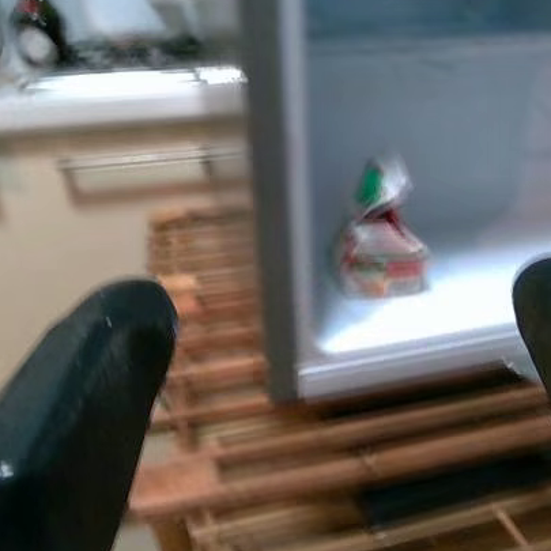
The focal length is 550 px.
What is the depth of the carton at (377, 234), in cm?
43.5
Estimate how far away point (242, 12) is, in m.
0.27
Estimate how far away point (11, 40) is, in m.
1.06
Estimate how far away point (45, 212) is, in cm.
73.7
